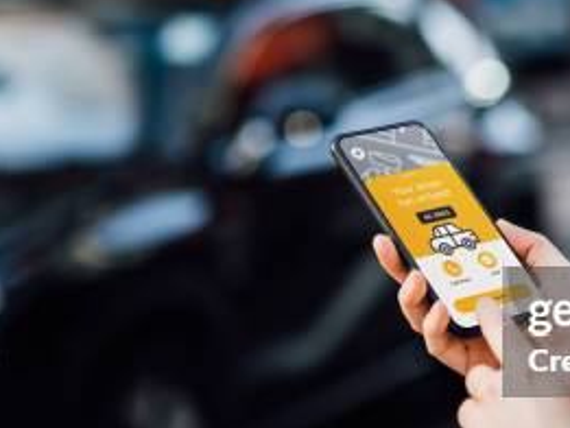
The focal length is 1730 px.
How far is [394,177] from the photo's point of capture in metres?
1.51

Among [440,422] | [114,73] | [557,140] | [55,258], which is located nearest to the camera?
[55,258]

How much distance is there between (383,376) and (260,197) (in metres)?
0.94

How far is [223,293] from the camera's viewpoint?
15.0 ft

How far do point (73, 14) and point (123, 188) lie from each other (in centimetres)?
101

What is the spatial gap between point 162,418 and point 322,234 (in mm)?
854

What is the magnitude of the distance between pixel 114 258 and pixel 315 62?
4.29 ft

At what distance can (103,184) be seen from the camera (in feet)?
14.4

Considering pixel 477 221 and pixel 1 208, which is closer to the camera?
pixel 477 221

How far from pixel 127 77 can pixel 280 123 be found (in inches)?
17.6

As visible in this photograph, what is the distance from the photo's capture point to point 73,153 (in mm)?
4583

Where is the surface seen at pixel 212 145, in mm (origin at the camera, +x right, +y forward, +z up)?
(-195, 4684, 186)

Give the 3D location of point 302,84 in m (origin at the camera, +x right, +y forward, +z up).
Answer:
(0.05, 4.96, 0.37)

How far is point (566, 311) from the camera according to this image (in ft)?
4.53

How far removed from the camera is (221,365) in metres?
4.61

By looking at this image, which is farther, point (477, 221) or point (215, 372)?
point (215, 372)

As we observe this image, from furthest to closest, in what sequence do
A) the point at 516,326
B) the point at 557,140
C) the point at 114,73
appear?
the point at 557,140 > the point at 114,73 > the point at 516,326

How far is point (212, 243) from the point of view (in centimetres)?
454

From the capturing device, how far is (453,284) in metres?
1.37

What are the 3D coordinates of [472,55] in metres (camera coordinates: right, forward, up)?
(0.65, 5.93, 0.55)

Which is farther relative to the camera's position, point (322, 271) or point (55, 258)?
point (322, 271)

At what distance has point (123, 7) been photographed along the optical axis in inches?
205

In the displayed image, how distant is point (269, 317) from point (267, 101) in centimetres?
61
